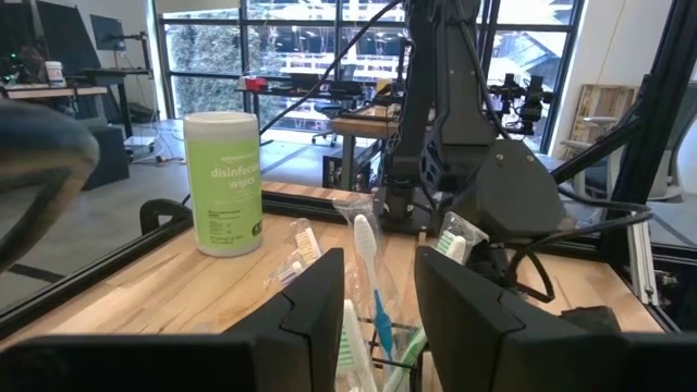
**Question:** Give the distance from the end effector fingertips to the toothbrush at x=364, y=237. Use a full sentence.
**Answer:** The distance separating the toothbrush at x=364, y=237 from the fingertips is 5.0 in.

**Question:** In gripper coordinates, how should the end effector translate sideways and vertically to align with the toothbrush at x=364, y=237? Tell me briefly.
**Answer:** Go 0.1 in left and 2.0 in down.

